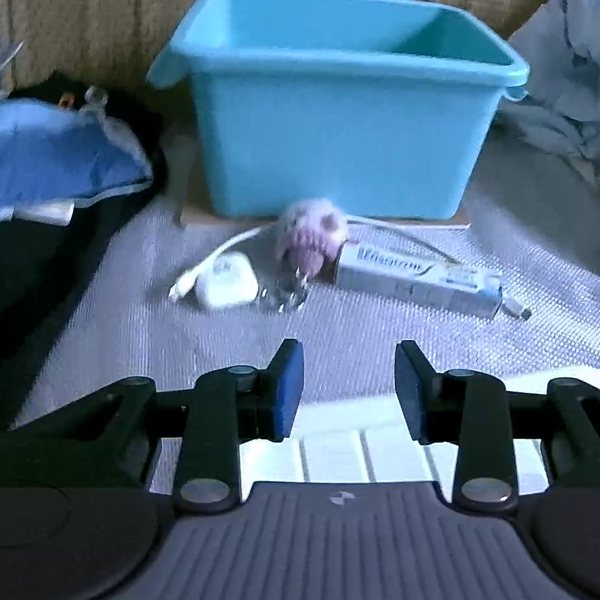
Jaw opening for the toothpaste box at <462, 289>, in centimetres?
3.2 cm
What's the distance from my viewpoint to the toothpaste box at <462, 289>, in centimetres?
33.2 cm
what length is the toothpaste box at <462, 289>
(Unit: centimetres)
12.1 cm
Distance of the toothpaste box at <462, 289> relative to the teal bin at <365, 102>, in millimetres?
147 mm
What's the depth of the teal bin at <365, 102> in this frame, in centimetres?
32.9 cm
